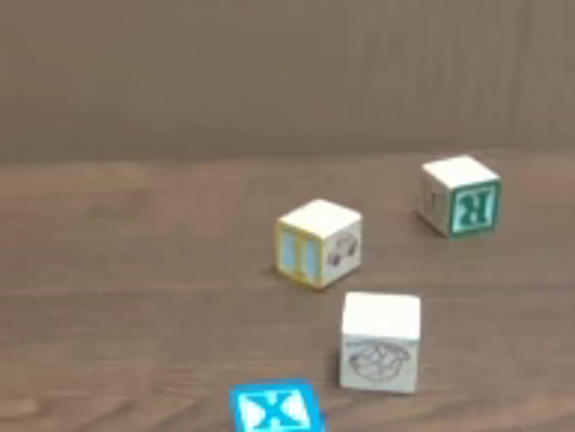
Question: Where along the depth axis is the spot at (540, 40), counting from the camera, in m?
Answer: It's 0.615 m away.

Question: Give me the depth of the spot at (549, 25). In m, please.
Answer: It's 0.612 m away.

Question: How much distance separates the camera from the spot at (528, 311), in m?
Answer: Roughly 0.463 m from the viewpoint.

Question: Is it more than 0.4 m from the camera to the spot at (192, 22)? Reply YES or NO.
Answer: YES.

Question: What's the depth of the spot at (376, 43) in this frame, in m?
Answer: Depth: 0.615 m.

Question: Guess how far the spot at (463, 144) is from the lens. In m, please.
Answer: I'd estimate 0.644 m.

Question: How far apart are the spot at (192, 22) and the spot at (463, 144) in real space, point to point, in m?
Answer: Approximately 0.189 m.

